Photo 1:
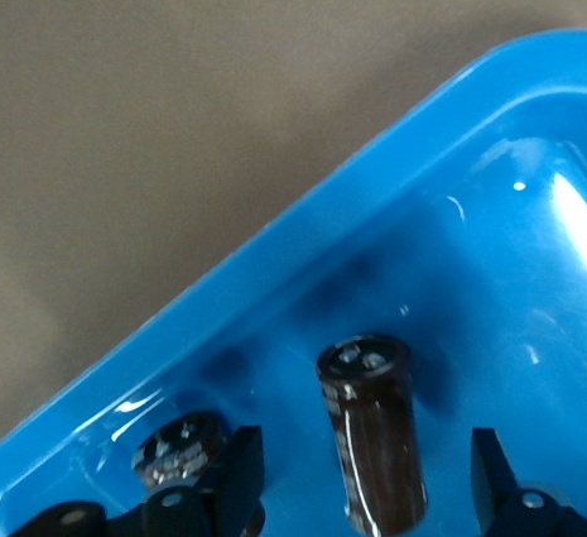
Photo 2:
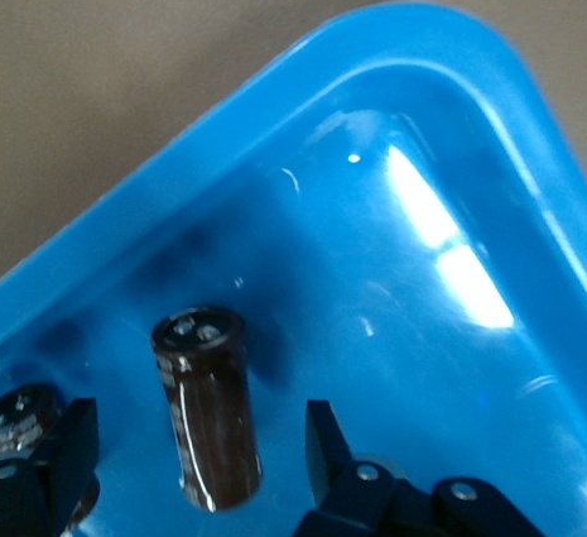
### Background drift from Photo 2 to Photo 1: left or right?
Right

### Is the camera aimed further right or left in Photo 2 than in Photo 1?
Right

